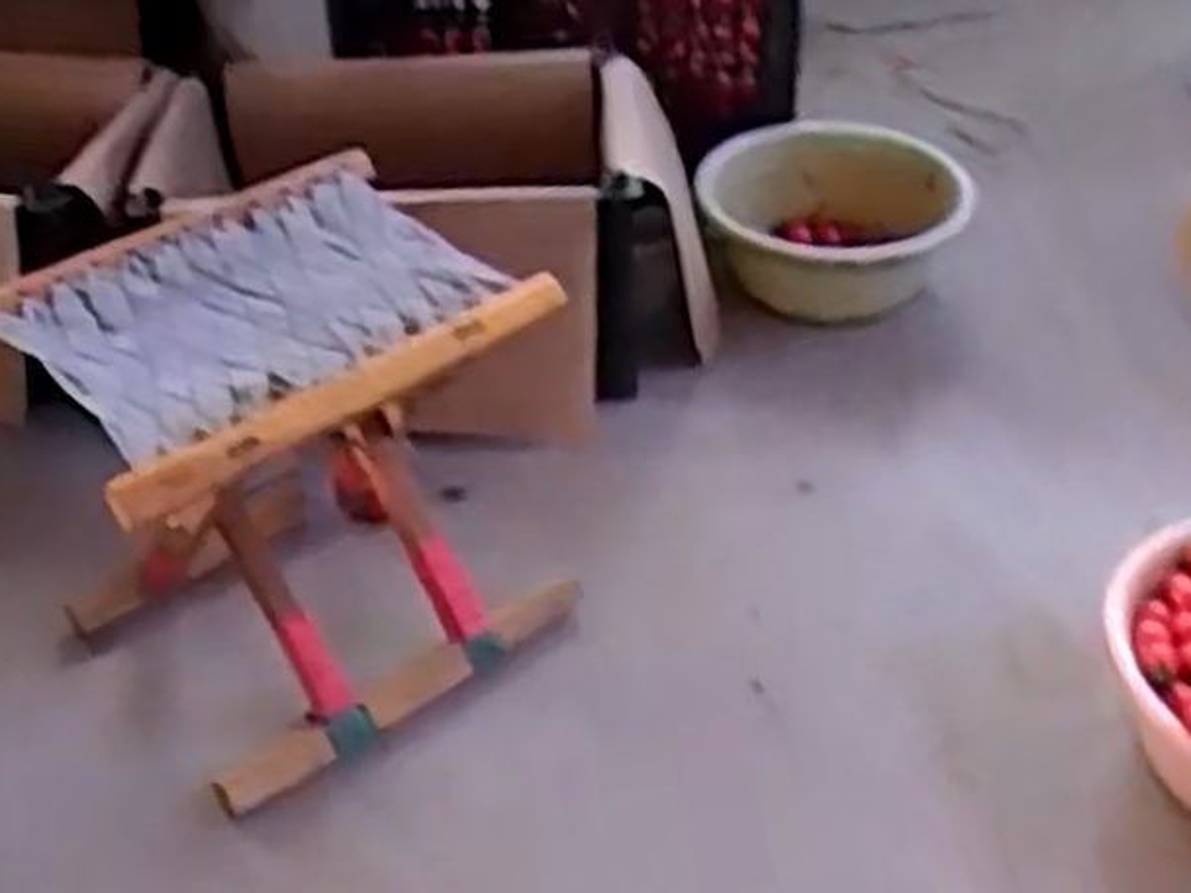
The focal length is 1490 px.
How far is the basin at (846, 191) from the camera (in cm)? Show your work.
Endpoints: (696, 200), (977, 200)
Actual size ≈ 27.6 cm
Size in the image = 977 − 696 = 281 px
Distance from the camera = focal length × actual size / size in the image = 1490 × 27.6 / 281 = 146.3 cm
